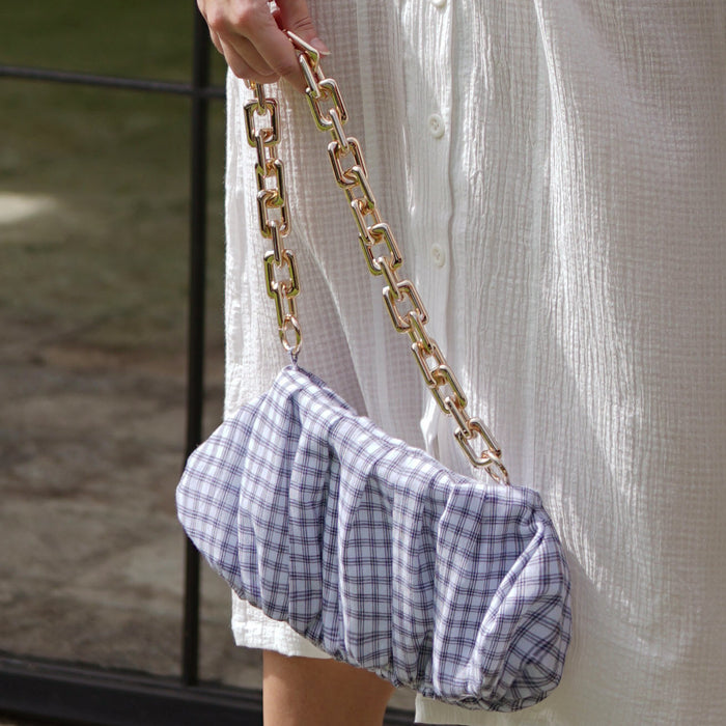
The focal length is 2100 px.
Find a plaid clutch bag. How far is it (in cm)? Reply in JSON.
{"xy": [382, 550], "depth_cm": 139.8}
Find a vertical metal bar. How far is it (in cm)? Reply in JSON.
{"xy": [197, 333], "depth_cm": 214.5}
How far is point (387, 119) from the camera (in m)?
1.43
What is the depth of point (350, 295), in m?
1.46
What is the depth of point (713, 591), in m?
1.35
